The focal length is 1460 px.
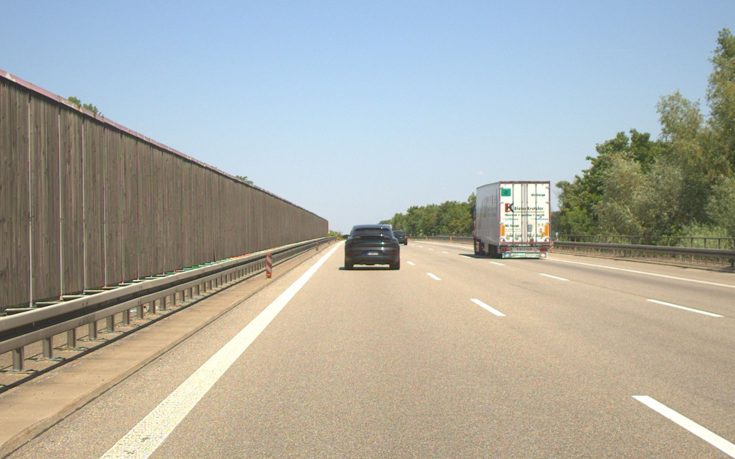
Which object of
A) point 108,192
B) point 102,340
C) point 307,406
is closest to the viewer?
point 307,406

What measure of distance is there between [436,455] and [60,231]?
12208 mm

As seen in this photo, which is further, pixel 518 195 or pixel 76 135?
pixel 518 195

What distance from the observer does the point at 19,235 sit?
60.4 feet

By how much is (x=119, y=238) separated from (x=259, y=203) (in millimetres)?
32942

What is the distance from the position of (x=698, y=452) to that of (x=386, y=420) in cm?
272

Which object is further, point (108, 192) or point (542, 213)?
point (542, 213)

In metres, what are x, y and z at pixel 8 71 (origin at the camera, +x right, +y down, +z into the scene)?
(-4.40, -1.92, 17.92)

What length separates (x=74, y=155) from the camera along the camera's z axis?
21.8 m

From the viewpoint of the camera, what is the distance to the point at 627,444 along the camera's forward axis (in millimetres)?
10489

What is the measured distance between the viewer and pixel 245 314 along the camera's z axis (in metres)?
26.0

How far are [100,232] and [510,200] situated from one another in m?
50.2

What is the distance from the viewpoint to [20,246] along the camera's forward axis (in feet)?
60.3

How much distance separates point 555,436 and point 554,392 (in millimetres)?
3018

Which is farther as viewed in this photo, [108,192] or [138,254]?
[138,254]

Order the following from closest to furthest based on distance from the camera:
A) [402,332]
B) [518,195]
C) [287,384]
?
[287,384], [402,332], [518,195]

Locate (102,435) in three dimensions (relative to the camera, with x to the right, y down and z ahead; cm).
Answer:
(-191, 148, 1055)

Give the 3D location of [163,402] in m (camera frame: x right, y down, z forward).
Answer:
(-1.77, 1.49, 12.65)

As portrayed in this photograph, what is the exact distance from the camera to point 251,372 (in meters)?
15.4

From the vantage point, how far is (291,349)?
725 inches

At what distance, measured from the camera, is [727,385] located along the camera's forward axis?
48.2 feet

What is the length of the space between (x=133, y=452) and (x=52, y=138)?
11068mm

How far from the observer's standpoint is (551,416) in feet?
39.6
